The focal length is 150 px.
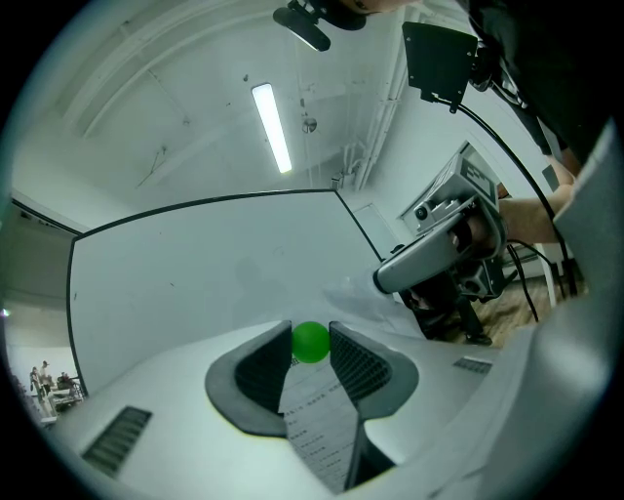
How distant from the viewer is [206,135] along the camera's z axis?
154.2 centimetres

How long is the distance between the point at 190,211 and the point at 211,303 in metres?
0.307

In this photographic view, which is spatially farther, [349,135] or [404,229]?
[404,229]

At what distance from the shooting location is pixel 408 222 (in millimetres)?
2928

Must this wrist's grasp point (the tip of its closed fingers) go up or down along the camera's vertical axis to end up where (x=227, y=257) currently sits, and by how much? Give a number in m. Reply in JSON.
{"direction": "up", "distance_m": 0.030}

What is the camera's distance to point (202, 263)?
34.8cm

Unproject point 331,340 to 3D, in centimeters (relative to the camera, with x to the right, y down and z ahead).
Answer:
(1.6, 7.4, 10.7)

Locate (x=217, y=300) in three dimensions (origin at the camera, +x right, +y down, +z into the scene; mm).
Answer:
(-236, 129, 324)

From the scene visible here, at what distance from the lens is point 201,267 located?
342 mm

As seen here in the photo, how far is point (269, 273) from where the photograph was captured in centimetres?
41.6

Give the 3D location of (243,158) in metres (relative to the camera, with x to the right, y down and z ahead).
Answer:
(-1.205, -1.601, 2.225)

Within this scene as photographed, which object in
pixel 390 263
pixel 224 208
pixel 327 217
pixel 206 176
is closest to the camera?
pixel 390 263

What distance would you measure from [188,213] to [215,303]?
0.305m

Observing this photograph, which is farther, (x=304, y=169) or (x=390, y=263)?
(x=304, y=169)

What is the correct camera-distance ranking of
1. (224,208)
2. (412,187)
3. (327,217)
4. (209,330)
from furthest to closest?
(412,187), (327,217), (224,208), (209,330)

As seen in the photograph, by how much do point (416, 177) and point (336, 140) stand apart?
172.0cm

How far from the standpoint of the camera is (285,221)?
0.533 metres

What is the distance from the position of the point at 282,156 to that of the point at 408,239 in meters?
2.965

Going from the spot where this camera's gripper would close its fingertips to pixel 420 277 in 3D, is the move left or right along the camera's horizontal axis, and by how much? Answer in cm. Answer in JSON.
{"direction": "right", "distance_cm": 8.5}

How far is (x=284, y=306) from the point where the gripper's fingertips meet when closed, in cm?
30.8

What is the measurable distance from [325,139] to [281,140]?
1.421 meters

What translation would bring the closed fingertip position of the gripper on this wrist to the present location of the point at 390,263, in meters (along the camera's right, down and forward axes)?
(0.061, -0.041, 0.009)

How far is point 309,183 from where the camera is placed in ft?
10.531

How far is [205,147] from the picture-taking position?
170.1 cm

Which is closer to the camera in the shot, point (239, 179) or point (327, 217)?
point (327, 217)

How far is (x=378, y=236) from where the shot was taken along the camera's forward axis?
299.0cm

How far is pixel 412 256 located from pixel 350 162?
11.012 feet
